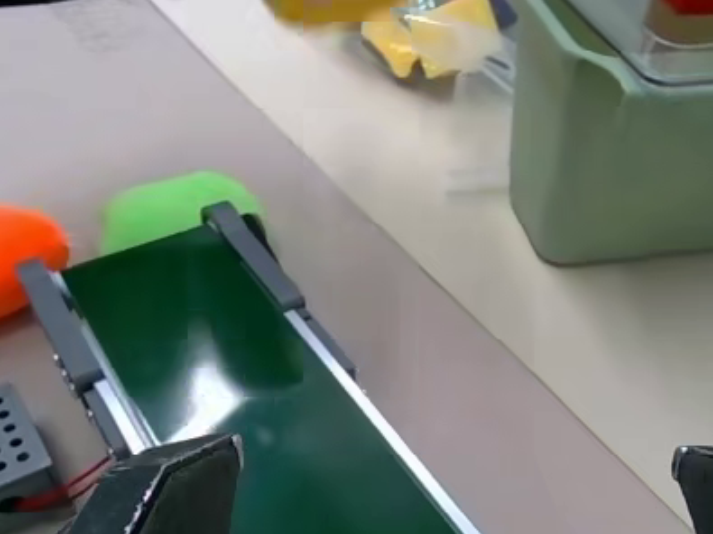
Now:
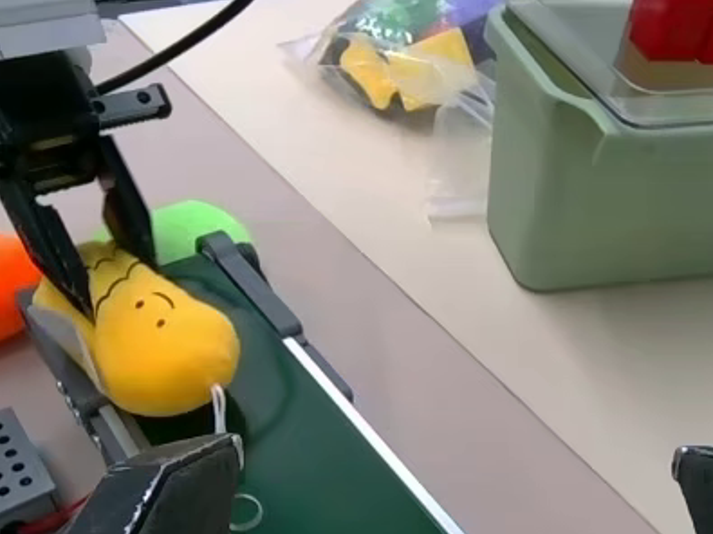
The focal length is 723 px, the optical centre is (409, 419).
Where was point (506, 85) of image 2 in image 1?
[525, 45]
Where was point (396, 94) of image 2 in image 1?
[417, 62]
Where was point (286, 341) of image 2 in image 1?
[287, 315]
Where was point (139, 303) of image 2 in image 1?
moved
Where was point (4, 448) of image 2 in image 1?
[3, 423]
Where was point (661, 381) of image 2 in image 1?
[688, 359]
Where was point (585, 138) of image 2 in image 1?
[607, 97]
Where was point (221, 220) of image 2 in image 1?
[228, 191]
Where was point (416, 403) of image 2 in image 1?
[427, 380]
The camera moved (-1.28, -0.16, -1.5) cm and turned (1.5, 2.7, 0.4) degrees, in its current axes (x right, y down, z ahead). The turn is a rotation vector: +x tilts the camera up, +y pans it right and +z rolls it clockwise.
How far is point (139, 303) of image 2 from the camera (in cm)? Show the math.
In image 1: it moved, so can't triangulate
Depth ≈ 30.8 cm
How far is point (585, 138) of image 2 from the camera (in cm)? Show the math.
In image 1: (607, 97)
Lens distortion: small
Corrected for the turn = (607, 97) rotated by (-1.5, -2.7, -0.4) degrees = (567, 122)
Shift in x = 567 - 585 = -18 px
Pixels from centre = 567 - 409 = 158 px
Depth = (focal length × move right - pixels from centre × move ahead) / shift = (723 × (-1.28) - 158 × (-1.5)) / (-18) = (-925.44 - (-237)) / (-18) = -688.44 / (-18) = 38.2 cm
